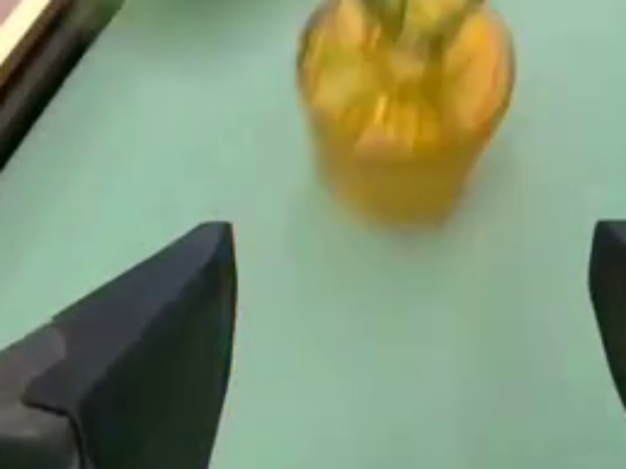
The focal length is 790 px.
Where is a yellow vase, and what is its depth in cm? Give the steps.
Location: (408, 100)
Endpoints: (311, 124), (512, 68)
Size in the image = √((512 − 311)² + (124 − 68)²) = 209 px
True size ≈ 6.7 cm
Depth = focal length × true size ÷ size in the image = 790 × 6.7 ÷ 209 = 25.3 cm
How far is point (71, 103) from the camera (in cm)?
32.9
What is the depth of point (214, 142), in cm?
32.1
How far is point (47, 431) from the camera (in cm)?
5.6
